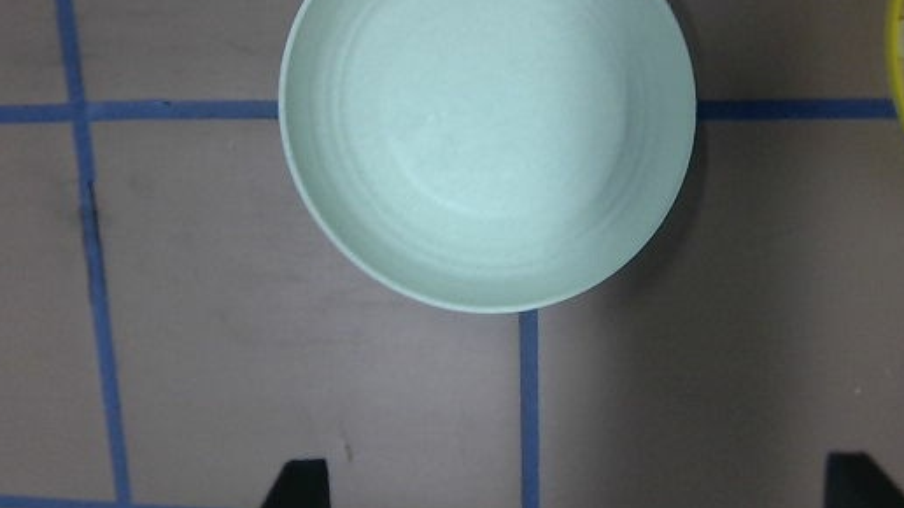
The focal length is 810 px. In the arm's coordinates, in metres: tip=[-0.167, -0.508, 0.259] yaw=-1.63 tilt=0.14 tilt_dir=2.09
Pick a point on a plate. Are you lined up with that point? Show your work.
Plate: at (487, 86)
Where the gripper would land: (591, 208)
Gap right in the image ≈ -0.053 m
Gap up in the image ≈ 0.061 m
Image right, in the arm's axes = (cos(yaw), sin(yaw)) = (cos(-1.63), sin(-1.63)) = (-0.059, -0.998)
Image up, in the arm's axes = (-sin(yaw), cos(yaw)) = (0.998, -0.059)
Move = gap right × image right + gap up × image up = -0.053 × (-0.059, -0.998) + 0.061 × (0.998, -0.059) = (0.064, 0.049) m
Target = tip + move = (-0.167, -0.508) + (0.064, 0.049) = (-0.103, -0.459) m
Distance to move = √(0.064² + 0.049²) = 0.081 m
Lined up (within 0.02 m)? 0.081 ≥ 0.02, so no
